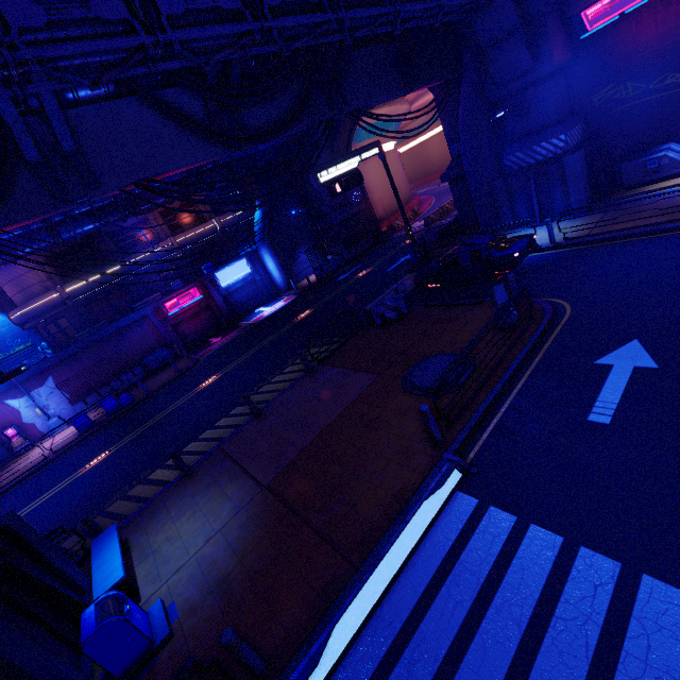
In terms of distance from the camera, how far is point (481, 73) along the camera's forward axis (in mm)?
16312

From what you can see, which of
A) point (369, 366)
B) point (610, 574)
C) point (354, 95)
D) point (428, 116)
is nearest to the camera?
point (610, 574)

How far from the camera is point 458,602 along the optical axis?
507 centimetres

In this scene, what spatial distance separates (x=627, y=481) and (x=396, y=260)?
21.1m

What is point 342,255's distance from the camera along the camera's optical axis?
104 feet

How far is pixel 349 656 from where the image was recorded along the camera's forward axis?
5.09m

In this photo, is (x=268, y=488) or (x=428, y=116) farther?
(x=428, y=116)

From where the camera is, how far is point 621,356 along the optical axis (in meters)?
7.83

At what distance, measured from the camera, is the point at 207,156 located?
1076cm

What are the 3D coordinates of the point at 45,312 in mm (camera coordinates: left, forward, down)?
(24498, 28250, -2251)

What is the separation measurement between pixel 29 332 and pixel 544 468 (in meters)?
48.9

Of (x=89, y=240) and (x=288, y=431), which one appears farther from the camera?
(x=89, y=240)

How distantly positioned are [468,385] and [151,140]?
11.2 meters

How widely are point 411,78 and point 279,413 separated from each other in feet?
54.3

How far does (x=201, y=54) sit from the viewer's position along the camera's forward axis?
7832mm

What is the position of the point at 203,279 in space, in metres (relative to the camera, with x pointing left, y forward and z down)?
(11.97, 29.81, -5.26)

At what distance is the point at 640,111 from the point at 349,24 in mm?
14978

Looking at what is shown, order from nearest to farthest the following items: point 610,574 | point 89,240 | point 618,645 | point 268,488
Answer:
1. point 618,645
2. point 610,574
3. point 268,488
4. point 89,240

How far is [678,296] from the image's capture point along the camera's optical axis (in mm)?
8703

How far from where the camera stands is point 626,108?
15.9 metres

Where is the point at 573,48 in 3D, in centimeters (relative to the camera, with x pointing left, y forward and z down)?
(-1066, 1554, -1333)

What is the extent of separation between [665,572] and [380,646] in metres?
3.96

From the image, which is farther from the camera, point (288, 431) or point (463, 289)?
point (463, 289)
